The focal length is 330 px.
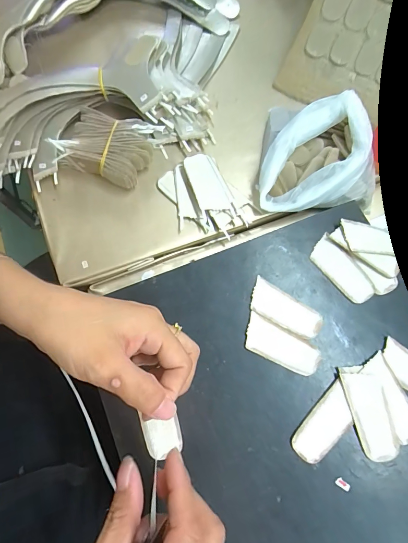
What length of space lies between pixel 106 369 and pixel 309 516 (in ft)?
0.69

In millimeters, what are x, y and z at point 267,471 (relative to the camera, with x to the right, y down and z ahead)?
(53, 167, 274)

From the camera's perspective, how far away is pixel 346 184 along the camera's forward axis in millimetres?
334

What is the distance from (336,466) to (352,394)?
0.196 ft

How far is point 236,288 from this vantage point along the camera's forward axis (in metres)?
0.32

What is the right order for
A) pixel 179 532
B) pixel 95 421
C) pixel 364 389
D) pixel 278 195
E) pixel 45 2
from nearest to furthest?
pixel 179 532 → pixel 364 389 → pixel 95 421 → pixel 278 195 → pixel 45 2

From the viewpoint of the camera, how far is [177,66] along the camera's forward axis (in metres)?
0.40

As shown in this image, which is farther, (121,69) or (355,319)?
(121,69)

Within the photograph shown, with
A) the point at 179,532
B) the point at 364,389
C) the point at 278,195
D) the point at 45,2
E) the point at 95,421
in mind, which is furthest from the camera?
the point at 45,2

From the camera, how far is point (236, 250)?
0.33 meters

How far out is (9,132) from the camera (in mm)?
345

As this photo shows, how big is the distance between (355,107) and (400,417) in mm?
293

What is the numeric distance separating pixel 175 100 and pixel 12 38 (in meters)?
0.21

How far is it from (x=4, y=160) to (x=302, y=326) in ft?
1.14

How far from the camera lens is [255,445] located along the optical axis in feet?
0.92

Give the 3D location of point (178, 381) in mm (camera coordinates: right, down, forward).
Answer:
(-17, 73, 220)

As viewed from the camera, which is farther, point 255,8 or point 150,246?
point 255,8

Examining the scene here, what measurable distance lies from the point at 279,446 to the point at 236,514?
61 millimetres

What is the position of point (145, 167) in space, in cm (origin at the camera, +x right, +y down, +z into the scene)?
(-6.6, -11.8, 37.2)

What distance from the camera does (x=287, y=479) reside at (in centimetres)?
27.2

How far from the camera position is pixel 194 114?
36.9 centimetres

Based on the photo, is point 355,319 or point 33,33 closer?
point 355,319

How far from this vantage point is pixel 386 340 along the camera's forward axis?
11.85 inches
